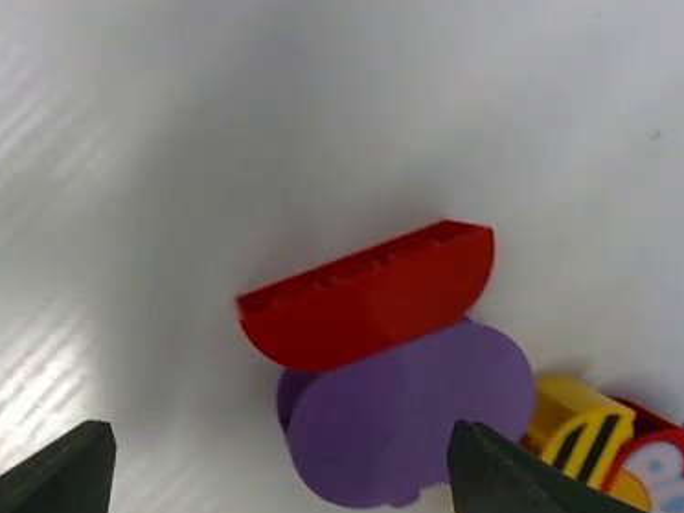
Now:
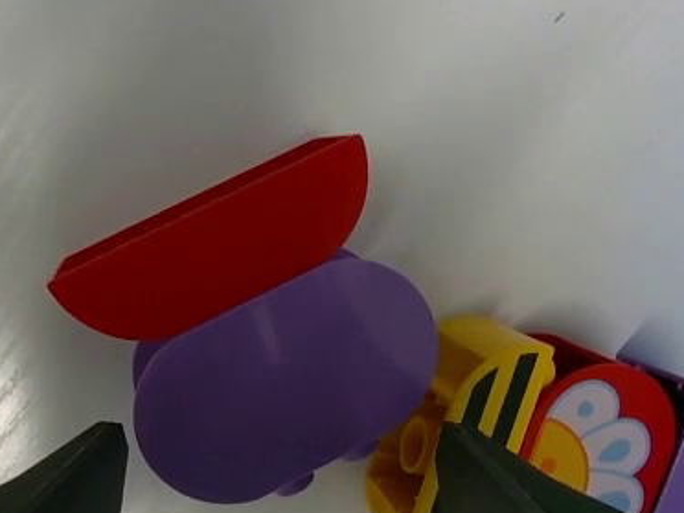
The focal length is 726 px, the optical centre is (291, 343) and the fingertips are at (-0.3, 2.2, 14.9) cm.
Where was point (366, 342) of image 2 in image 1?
[479, 391]
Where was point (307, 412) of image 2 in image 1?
[426, 442]
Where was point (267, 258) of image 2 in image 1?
[408, 317]
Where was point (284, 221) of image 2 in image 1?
[424, 290]
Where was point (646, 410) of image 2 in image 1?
out of view
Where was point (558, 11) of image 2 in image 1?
[655, 130]
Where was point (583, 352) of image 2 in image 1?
[656, 418]
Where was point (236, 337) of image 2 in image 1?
[378, 376]
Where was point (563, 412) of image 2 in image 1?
[636, 466]
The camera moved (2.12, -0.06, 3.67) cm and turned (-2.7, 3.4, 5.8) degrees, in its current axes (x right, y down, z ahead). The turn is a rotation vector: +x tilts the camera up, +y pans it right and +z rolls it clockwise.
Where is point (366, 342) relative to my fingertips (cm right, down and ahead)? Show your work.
Same point in image 1: (479, 391)
Lens distortion: small
Corrected for the turn = (479, 391) rotated by (2.7, -3.4, -5.8) degrees = (436, 340)
Parallax in x = 436 - 366 = 70 px
Pixels from centre = 436 - 291 = 145 px
Depth = (focal length * move right - pixels from centre * move ahead) / parallax = (726 * 2.12 - 145 * 3.67) / 70 = (1539.12 - 532.15) / 70 = 1006.97 / 70 = 14.4 cm
Right of the camera = (x - centre x) * depth / focal length = (366 - 291) * 14.4 / 726 = 1.5 cm
Down from the camera = (y - centre y) * depth / focal length = (342 - 343) * 14.4 / 726 = 0.0 cm
From the fingertips = (right, down, depth) - fingertips = (1.5, 0.0, 14.4) - (-0.3, 2.2, 14.9) = (1.8, -2.2, -0.5) cm
Between the fingers? maybe
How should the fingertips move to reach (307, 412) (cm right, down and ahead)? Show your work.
Same point in image 1: (426, 442)
Lens distortion: small
Corrected for the turn = (426, 442) rotated by (2.7, -3.4, -5.8) degrees = (389, 395)
Parallax in x = 389 - 307 = 82 px
Pixels from centre = 389 - 291 = 98 px
Depth = (focal length * move right - pixels from centre * move ahead) / parallax = (726 * 2.12 - 98 * 3.67) / 82 = (1539.12 - 359.66) / 82 = 1179.46 / 82 = 14.4 cm
Right of the camera = (x - centre x) * depth / focal length = (307 - 291) * 14.4 / 726 = 0.3 cm
Down from the camera = (y - centre y) * depth / focal length = (412 - 343) * 14.4 / 726 = 1.4 cm
From the fingertips = (right, down, depth) - fingertips = (0.3, 1.4, 14.4) - (-0.3, 2.2, 14.9) = (0.6, -0.8, -0.5) cm
Between the fingers? yes
